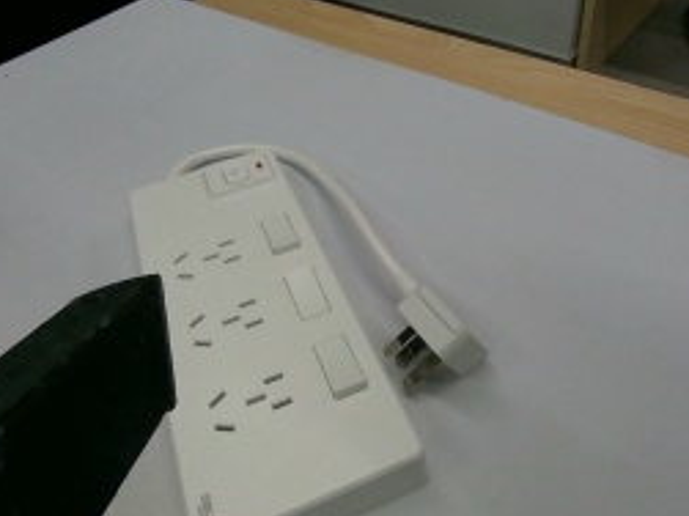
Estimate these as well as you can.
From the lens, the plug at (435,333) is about 9.4 inches away.
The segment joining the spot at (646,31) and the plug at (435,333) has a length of 68.7 inches.
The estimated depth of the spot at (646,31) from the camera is 63.8 inches.
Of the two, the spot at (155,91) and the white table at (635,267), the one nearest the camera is the white table at (635,267).
